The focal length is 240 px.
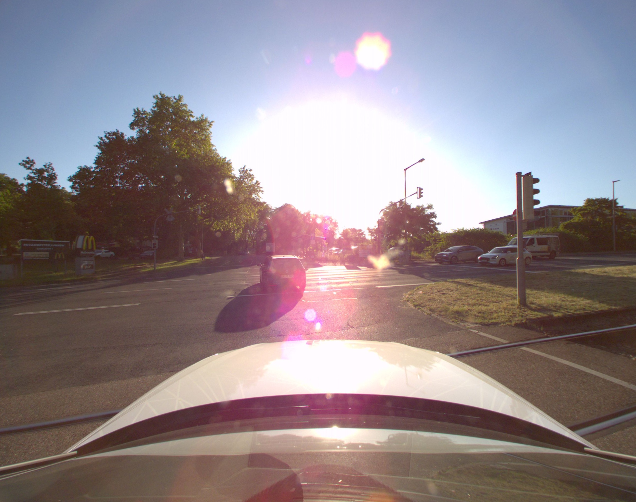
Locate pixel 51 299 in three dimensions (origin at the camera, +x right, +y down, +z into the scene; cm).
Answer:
(-1158, 210, 1017)

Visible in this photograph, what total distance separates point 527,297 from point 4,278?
100 ft

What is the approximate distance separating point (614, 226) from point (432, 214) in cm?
3084

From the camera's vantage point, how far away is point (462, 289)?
8424 mm

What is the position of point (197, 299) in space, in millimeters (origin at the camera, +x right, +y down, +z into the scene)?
(-4557, 1813, 8671)

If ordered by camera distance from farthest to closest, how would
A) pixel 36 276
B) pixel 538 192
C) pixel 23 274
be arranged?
pixel 36 276 → pixel 23 274 → pixel 538 192

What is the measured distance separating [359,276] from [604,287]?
994cm

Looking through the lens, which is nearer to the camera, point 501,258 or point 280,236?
point 501,258

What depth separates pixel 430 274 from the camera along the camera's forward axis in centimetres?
1487

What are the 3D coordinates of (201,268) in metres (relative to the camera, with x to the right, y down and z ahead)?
(-13.77, 2.16, 27.02)

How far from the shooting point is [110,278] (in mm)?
19453

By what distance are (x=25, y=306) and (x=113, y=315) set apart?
18.2 ft

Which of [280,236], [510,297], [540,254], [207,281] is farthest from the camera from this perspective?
[280,236]

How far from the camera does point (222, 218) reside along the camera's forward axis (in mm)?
33893

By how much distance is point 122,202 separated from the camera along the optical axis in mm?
26239

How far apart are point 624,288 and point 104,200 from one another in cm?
3801

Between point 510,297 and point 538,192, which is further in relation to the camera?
point 510,297

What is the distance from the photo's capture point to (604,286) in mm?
8207

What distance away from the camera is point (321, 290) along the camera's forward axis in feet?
32.4

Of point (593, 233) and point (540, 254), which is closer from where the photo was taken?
point (540, 254)

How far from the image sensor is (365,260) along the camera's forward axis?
2839 centimetres

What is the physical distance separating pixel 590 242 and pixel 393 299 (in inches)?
1914

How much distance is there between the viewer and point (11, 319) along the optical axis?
6.78 metres
